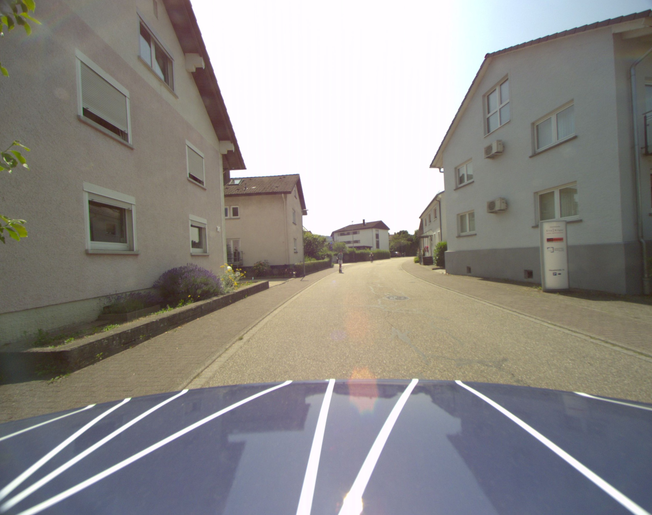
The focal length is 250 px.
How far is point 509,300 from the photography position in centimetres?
786

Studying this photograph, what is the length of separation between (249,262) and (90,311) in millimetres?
15469

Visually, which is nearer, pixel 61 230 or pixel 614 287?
pixel 61 230

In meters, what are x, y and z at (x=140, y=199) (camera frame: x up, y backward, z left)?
(1.51, -6.51, 4.83)

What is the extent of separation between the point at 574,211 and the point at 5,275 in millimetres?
14339

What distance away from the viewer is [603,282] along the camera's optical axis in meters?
7.14

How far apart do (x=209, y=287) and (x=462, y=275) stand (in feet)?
42.1

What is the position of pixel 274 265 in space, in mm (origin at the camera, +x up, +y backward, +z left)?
(-677, -20351, 4187)

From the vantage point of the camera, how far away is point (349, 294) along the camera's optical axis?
10.5 m

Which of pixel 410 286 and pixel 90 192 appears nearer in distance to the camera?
pixel 90 192

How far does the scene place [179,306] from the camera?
661cm

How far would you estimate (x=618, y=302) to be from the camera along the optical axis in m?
6.76

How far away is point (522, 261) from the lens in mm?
9851

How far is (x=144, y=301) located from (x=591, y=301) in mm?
12504

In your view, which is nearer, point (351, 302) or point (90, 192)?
point (90, 192)

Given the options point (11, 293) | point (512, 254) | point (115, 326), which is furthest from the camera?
point (512, 254)

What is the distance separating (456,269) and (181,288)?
13.7 meters

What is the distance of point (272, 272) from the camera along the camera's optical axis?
1818 centimetres

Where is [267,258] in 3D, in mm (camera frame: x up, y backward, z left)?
(-102, -20372, 4783)

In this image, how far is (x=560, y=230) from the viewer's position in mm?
7611

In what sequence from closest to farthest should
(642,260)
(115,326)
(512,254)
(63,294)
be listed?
(63,294)
(115,326)
(642,260)
(512,254)

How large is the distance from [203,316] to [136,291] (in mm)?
1721

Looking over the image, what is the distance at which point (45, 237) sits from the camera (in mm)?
4343
